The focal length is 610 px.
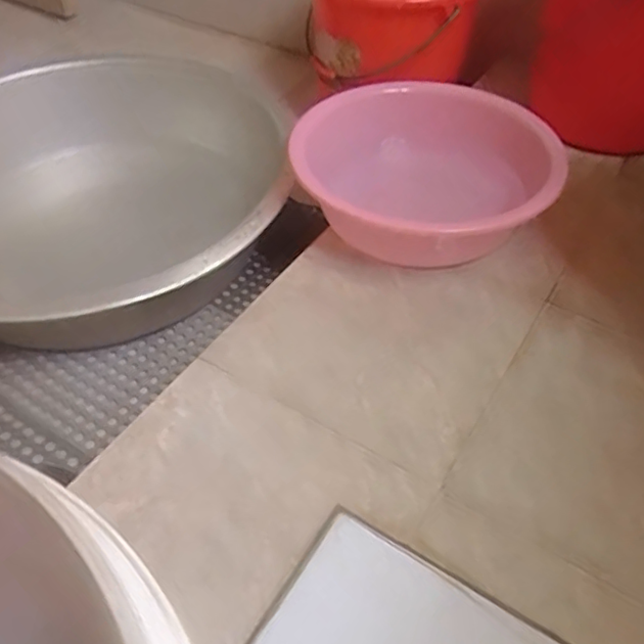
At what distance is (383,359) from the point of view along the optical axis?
669mm

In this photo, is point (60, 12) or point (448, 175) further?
point (60, 12)

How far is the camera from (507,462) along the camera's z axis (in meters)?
0.585

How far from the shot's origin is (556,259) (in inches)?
30.17

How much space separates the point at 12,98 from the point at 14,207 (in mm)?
213

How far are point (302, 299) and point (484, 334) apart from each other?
0.218m

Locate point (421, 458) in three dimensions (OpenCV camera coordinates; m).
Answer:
(0.096, 0.132, 0.591)

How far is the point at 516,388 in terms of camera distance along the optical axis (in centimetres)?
63.5

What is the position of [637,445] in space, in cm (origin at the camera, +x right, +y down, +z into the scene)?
(30.5, 11.9, 59.0)

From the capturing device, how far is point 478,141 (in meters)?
0.790

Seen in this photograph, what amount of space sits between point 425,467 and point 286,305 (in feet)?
0.852

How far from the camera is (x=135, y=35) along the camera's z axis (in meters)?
1.579

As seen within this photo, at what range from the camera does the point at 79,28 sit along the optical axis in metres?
1.603

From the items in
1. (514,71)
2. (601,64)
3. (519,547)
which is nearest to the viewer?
(519,547)

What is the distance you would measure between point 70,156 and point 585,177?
897mm

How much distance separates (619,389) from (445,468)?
205mm

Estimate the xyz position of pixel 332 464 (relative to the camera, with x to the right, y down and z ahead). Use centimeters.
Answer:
(1.0, 13.7, 58.8)

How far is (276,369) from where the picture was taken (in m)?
0.662

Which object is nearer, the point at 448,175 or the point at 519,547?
the point at 519,547

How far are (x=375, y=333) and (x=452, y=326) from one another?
89mm

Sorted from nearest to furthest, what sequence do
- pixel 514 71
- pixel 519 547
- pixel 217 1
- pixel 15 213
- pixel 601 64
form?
pixel 519 547 → pixel 601 64 → pixel 514 71 → pixel 15 213 → pixel 217 1

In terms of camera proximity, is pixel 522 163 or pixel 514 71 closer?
pixel 522 163

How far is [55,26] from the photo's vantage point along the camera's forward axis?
153.3 cm
